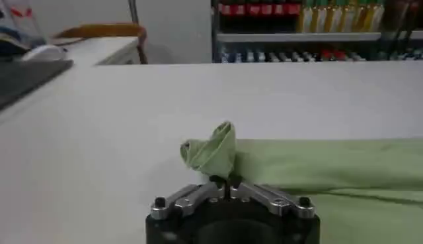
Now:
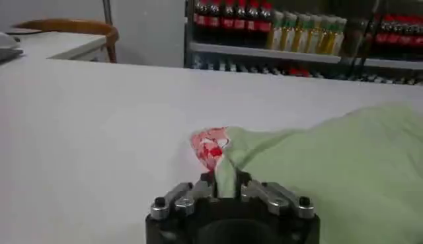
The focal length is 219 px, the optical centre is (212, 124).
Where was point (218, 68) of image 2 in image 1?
[246, 58]
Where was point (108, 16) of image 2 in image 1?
[134, 16]
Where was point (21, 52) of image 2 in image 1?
[71, 61]
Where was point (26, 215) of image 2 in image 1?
[117, 210]
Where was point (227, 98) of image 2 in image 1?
[269, 91]
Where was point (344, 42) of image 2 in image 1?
[385, 15]
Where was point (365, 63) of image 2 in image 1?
[411, 37]
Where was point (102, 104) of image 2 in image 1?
[152, 106]
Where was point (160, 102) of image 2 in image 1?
[205, 100]
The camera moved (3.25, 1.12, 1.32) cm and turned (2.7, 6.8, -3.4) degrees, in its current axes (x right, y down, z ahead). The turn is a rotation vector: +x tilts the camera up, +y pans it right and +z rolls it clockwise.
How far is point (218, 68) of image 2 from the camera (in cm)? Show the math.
In image 1: (246, 58)
Lens distortion: small
Corrected for the turn = (246, 58) rotated by (-2.7, -6.8, 3.4) degrees = (223, 71)
Disparity in x = 223 - 218 = 5 px, too small to triangulate
Estimated depth ≈ 134.0 cm
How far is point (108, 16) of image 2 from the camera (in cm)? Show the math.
In image 1: (134, 16)
Lens distortion: small
Corrected for the turn = (134, 16) rotated by (-2.7, -6.8, 3.4) degrees = (112, 18)
Disparity in x = 112 - 108 = 4 px, too small to triangulate
Estimated depth ≈ 164.8 cm
